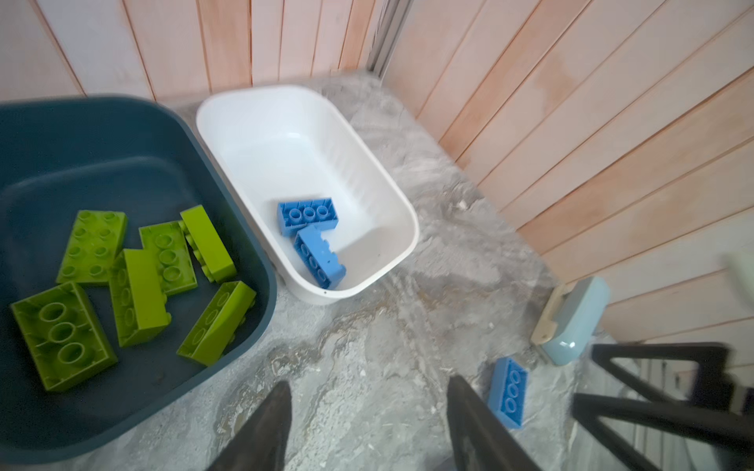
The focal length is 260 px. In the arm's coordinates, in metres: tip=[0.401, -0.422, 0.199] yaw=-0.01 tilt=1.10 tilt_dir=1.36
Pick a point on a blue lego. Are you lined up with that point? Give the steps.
Blue lego: pixel (312, 249)
Spot straight below the gripper: (297, 414)
Gap right in the image ≈ -0.010 m (measured in the arm's xy plane; from this camera angle, the point appears right of the landing spot)
Gap up in the image ≈ 0.132 m
Image right, in the arm's axes = (cos(yaw), sin(yaw)) = (cos(-0.01), sin(-0.01)) = (1.000, -0.010)
Image up, in the arm's axes = (-sin(yaw), cos(yaw)) = (0.010, 1.000)
Move = gap right · image right + gap up · image up = -0.010 · (1.000, -0.010) + 0.132 · (0.010, 1.000) = (-0.009, 0.132) m
Goal = tip + move = (0.401, -0.422) + (-0.009, 0.132) = (0.392, -0.290) m
Distance to move = √((-0.009)² + 0.132²) = 0.132 m
Lined up (within 0.02 m)? 0.132 ≥ 0.02, so no
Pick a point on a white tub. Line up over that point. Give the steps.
White tub: pixel (289, 151)
Spot straight below the gripper: (297, 414)
Gap right in the image ≈ -0.055 m
Gap up in the image ≈ 0.280 m
Image right, in the arm's axes = (cos(yaw), sin(yaw)) = (cos(-0.01), sin(-0.01)) = (1.000, -0.010)
Image up, in the arm's axes = (-sin(yaw), cos(yaw)) = (0.010, 1.000)
Move = gap right · image right + gap up · image up = -0.055 · (1.000, -0.010) + 0.280 · (0.010, 1.000) = (-0.052, 0.281) m
Goal = tip + move = (0.401, -0.422) + (-0.052, 0.281) = (0.349, -0.141) m
Distance to move = √((-0.052)² + 0.281²) = 0.286 m
Already lined up (within 0.02 m)? 0.286 ≥ 0.02, so no
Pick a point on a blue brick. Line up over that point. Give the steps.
Blue brick: pixel (509, 376)
Spot straight below the gripper: (297, 414)
Gap right in the image ≈ 0.236 m
Gap up in the image ≈ 0.035 m
Image right, in the arm's axes = (cos(yaw), sin(yaw)) = (cos(-0.01), sin(-0.01)) = (1.000, -0.010)
Image up, in the arm's axes = (-sin(yaw), cos(yaw)) = (0.010, 1.000)
Move = gap right · image right + gap up · image up = 0.236 · (1.000, -0.010) + 0.035 · (0.010, 1.000) = (0.236, 0.033) m
Goal = tip + move = (0.401, -0.422) + (0.236, 0.033) = (0.637, -0.389) m
Distance to move = √(0.236² + 0.033²) = 0.238 m
Already lined up (within 0.02 m)? 0.238 ≥ 0.02, so no
